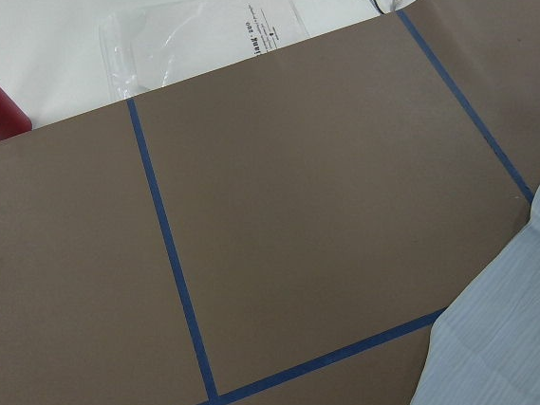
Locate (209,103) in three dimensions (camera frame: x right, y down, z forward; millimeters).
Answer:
(-80, -131, 583)

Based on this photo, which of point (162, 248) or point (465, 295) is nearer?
point (465, 295)

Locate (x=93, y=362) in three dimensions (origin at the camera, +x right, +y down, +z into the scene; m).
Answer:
(-0.183, 0.166, 0.453)

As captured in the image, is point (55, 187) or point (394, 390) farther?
point (55, 187)

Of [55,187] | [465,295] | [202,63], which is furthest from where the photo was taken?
[202,63]

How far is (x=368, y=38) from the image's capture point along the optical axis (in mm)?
613

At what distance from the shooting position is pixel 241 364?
0.45m

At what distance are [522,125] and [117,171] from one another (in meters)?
0.50

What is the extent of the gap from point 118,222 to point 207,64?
1.142 ft

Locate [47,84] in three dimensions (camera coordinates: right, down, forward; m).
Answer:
(-0.378, -0.200, 0.741)

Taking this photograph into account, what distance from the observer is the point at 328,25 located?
763 millimetres

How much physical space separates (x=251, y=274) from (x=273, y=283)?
27mm

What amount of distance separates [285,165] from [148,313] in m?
0.23

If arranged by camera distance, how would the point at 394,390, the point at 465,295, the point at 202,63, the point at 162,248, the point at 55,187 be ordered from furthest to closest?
1. the point at 202,63
2. the point at 55,187
3. the point at 162,248
4. the point at 465,295
5. the point at 394,390

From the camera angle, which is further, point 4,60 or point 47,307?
point 4,60

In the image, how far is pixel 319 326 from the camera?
457mm

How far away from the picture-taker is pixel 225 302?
47.3cm

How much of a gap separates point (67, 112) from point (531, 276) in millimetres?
691

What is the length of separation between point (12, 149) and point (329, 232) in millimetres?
424

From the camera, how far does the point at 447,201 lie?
50.7cm

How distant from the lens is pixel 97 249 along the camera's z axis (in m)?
0.51

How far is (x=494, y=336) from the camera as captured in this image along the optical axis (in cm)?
44.3

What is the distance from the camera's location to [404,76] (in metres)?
0.58
